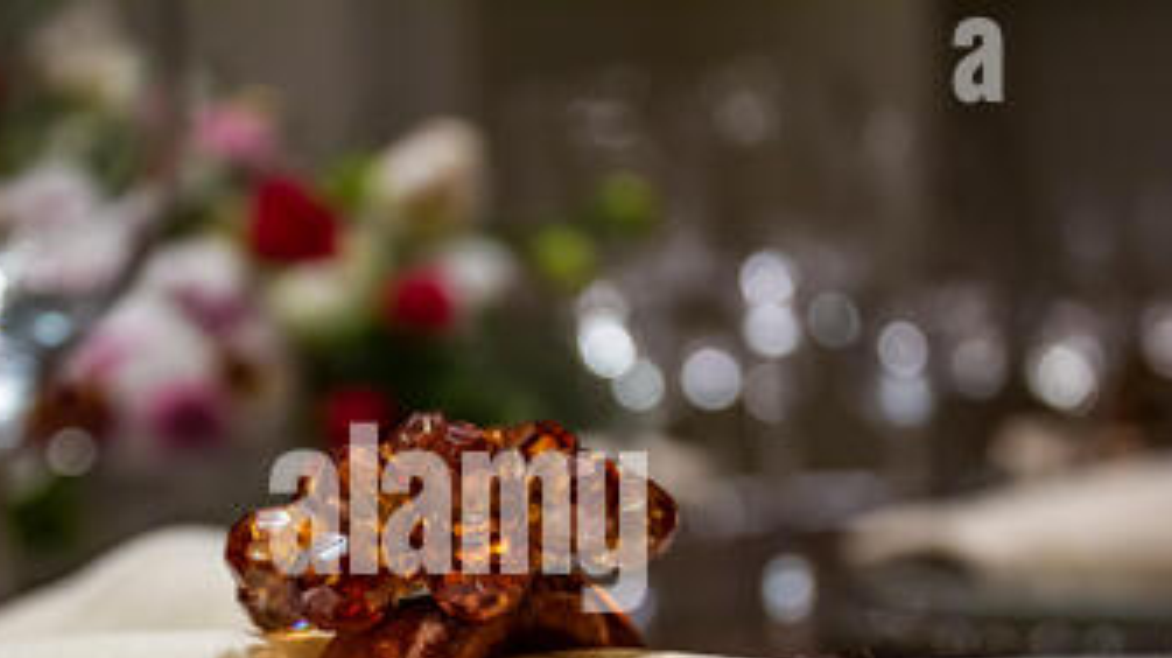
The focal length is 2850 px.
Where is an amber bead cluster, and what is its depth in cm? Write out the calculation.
Position in the image: (404, 579)
Edge pixels: (236, 579), (659, 488)
Size in pixels = √((659 − 236)² + (579 − 488)²) = 433 px
Real size ≈ 4.6 cm
Distance = focal length × real size / size in pixels = 2850 × 4.6 / 433 = 30.3 cm
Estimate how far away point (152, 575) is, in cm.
43.5
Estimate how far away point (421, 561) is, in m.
0.302
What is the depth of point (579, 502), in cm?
30.6
